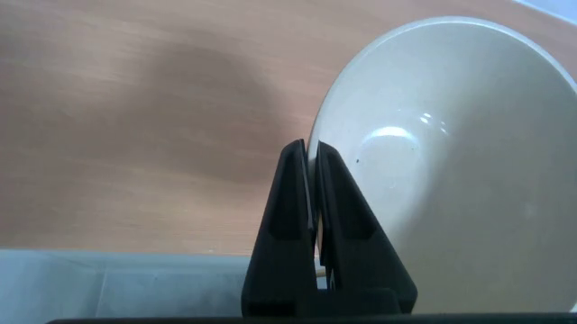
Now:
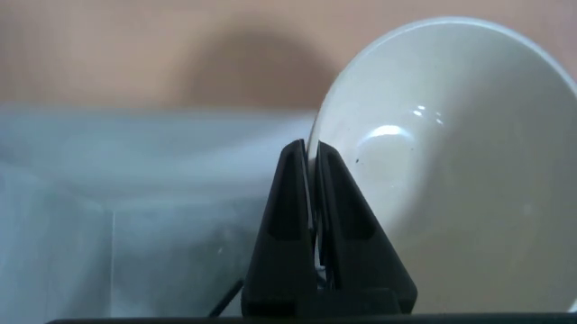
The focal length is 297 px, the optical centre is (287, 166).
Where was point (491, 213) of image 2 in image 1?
out of view
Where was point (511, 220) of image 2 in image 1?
out of view
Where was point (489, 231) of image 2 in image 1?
out of view
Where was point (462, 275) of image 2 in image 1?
out of view
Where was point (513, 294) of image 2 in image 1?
out of view
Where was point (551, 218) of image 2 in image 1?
out of view
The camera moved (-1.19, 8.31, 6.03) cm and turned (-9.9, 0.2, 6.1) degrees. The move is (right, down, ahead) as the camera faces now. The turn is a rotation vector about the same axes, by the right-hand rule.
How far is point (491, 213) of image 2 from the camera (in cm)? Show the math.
In image 1: out of view, so can't triangulate
Depth by eye ≈ 16.6 cm
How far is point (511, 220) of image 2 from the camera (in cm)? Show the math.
In image 1: out of view, so can't triangulate
Depth by eye ≈ 16.0 cm
